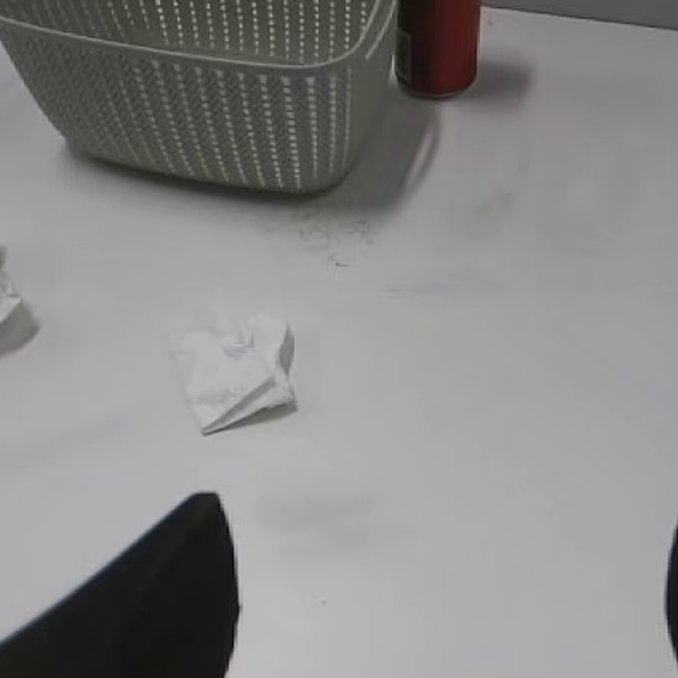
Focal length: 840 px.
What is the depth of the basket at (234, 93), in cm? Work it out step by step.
Real size ≈ 18.3 cm
Edge pixels: (35, 96), (381, 96)
Size in the image = 381 − 35 = 346 px
Distance = focal length × real size / size in the image = 840 × 18.3 / 346 = 44.4 cm
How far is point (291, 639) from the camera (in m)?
0.322
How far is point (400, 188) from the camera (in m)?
0.478
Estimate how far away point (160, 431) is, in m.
0.379
